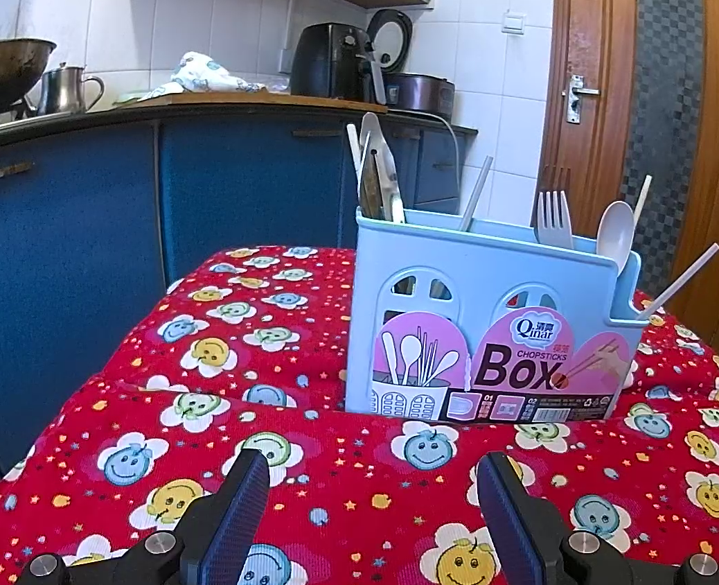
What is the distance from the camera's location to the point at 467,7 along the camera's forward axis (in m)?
1.361

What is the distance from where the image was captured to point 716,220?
1.070 meters

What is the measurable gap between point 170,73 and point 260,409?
3.740 ft

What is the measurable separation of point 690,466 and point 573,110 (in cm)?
140.7

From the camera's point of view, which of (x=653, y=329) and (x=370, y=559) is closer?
(x=370, y=559)

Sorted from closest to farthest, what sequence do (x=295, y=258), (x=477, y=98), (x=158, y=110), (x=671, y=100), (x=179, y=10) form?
(x=295, y=258) < (x=158, y=110) < (x=179, y=10) < (x=671, y=100) < (x=477, y=98)

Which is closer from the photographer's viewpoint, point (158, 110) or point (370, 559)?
point (370, 559)

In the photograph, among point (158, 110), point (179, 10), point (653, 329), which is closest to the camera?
point (653, 329)

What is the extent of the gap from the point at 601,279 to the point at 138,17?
1225 millimetres

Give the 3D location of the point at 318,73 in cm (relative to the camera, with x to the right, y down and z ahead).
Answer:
(-12.5, -65.1, 114.4)

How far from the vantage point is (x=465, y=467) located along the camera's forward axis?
0.201 m

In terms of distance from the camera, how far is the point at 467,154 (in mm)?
1557

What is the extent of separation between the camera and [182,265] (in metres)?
0.672

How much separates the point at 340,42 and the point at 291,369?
112.9 cm

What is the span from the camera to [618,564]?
5.9 centimetres

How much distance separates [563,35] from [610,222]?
54.51 inches

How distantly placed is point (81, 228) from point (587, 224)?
1.460 m

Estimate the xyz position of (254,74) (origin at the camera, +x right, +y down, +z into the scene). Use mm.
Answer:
(-345, -724, 1250)

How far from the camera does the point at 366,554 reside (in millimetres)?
151

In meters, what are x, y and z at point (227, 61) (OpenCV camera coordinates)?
(-0.409, -0.728, 1.149)

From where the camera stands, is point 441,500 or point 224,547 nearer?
point 224,547

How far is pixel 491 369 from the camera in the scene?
0.736ft

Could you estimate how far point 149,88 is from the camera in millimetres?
974
